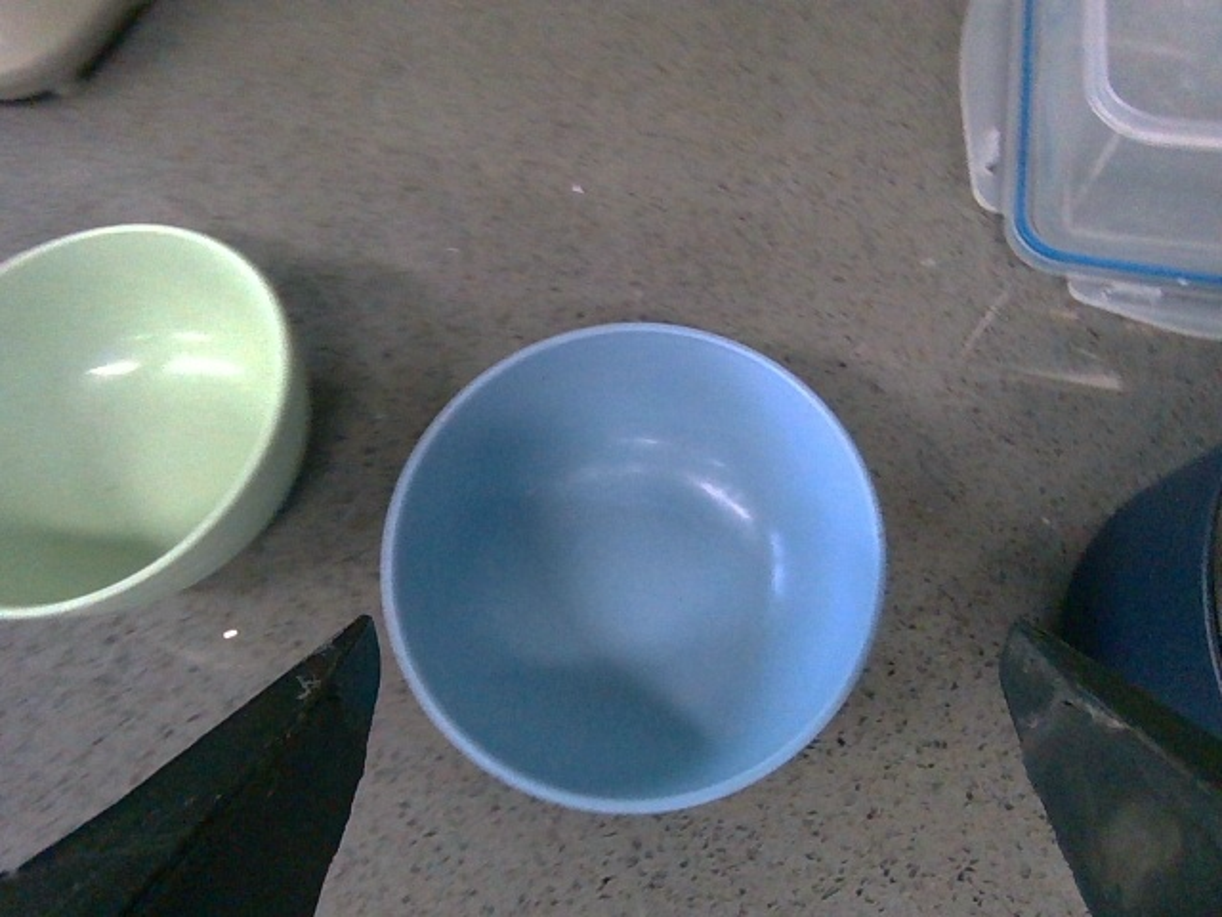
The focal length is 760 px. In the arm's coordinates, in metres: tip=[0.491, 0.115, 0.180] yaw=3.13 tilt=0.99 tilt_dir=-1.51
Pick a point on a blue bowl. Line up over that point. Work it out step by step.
Blue bowl: at (634, 539)
Where the gripper would land: (682, 747)
Offset right in the image ~ -0.014 m
Offset up in the image ~ 0.068 m
Image right, in the arm's axes = (cos(yaw), sin(yaw)) = (cos(3.13), sin(3.13)) = (-1.000, 0.012)
Image up, in the arm's axes = (-sin(yaw), cos(yaw)) = (-0.012, -1.000)
Move = offset right * image right + offset up * image up = -0.014 * (-1.000, 0.012) + 0.068 * (-0.012, -1.000) = (0.013, -0.068) m
New position = tip + move = (0.491, 0.115) + (0.013, -0.068) = (0.504, 0.047) m
Distance to move = sqrt(0.013**2 + (-0.068)**2) = 0.069 m
Already lined up (within 0.02 m)? 0.069 >= 0.02, so no
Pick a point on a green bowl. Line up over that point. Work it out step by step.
Green bowl: at (155, 409)
Where the gripper would land: (682, 747)
Offset right in the image ~ -0.196 m
Offset up in the image ~ 0.122 m
Image right, in the arm's axes = (cos(yaw), sin(yaw)) = (cos(3.13), sin(3.13)) = (-1.000, 0.012)
Image up, in the arm's axes = (-sin(yaw), cos(yaw)) = (-0.012, -1.000)
Move = offset right * image right + offset up * image up = -0.196 * (-1.000, 0.012) + 0.122 * (-0.012, -1.000) = (0.195, -0.124) m
New position = tip + move = (0.491, 0.115) + (0.195, -0.124) = (0.686, -0.009) m
Distance to move = sqrt(0.195**2 + (-0.124)**2) = 0.231 m
Already lined up (within 0.02 m)? 0.231 >= 0.02, so no
